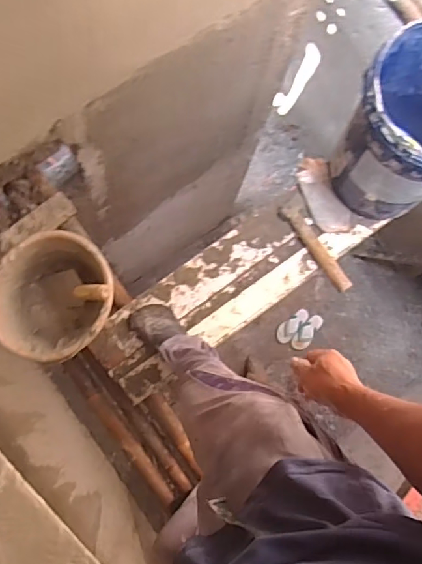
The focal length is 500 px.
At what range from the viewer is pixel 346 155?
116.7 cm

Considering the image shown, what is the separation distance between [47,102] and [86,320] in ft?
1.534

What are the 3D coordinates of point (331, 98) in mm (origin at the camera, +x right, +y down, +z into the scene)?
(574, -846, 2495)

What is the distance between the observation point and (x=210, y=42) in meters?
1.241

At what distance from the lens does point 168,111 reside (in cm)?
137.1

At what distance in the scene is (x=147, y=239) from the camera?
2.152 m

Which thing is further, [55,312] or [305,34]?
[305,34]

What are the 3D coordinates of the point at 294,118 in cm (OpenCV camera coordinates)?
(44.4, -83.8, 277.2)

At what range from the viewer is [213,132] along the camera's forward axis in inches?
65.36

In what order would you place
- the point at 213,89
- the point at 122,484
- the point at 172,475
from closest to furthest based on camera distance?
the point at 172,475 → the point at 213,89 → the point at 122,484

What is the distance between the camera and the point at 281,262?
125.3cm

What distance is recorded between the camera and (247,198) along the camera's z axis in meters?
2.784

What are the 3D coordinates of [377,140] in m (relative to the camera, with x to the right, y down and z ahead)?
(0.328, -0.268, 1.018)

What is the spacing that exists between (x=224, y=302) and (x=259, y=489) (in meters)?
0.727

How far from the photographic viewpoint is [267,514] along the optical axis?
18.92 inches

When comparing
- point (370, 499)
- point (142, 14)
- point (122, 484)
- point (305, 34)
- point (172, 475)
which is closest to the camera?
point (370, 499)

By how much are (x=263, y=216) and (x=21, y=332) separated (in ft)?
2.067

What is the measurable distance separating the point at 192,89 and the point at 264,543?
1.195 meters

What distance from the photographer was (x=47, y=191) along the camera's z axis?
4.225 feet

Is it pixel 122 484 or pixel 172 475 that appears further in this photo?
pixel 122 484

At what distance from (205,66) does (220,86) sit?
0.133m

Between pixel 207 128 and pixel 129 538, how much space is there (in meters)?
1.449
